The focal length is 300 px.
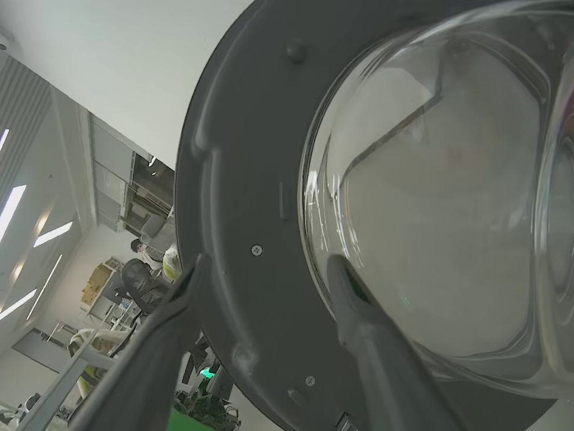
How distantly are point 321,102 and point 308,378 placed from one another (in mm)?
181

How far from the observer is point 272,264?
19.2 centimetres

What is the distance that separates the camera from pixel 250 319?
7.46 inches

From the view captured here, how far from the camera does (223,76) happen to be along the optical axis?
0.179m

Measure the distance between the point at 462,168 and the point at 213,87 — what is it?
153 millimetres

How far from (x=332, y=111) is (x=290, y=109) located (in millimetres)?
26

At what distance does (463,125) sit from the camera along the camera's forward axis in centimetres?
17.1

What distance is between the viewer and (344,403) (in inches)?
7.86

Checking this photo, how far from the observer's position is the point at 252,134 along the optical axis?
0.186m

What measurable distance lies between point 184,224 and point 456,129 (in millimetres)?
171

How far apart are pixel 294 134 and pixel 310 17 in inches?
2.89

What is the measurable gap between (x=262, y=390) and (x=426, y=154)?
178 mm

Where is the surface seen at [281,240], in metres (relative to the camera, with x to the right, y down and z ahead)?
(-0.004, 0.017, 0.193)

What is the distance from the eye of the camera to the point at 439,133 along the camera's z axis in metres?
0.168

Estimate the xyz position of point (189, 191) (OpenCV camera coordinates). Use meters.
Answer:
(-0.063, -0.015, 0.185)

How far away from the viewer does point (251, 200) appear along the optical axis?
7.44 inches

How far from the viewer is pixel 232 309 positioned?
18.8cm

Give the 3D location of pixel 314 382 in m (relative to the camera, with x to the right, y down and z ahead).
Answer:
(0.019, 0.112, 0.197)
